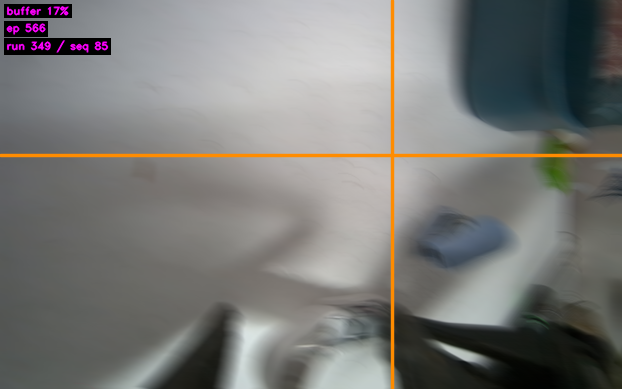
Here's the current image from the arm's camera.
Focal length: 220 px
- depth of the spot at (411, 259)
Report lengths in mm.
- 187 mm.
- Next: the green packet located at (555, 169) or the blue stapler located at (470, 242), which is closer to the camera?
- The blue stapler.
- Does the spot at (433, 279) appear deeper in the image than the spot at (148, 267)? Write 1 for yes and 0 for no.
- 1
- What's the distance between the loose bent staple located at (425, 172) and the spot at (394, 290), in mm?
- 97 mm.
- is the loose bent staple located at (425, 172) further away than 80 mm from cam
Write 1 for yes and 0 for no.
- 1
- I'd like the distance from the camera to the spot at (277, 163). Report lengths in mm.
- 118 mm.
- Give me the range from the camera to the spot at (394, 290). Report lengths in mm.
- 178 mm.
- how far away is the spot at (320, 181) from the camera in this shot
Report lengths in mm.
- 134 mm.
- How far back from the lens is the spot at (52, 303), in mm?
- 79 mm.
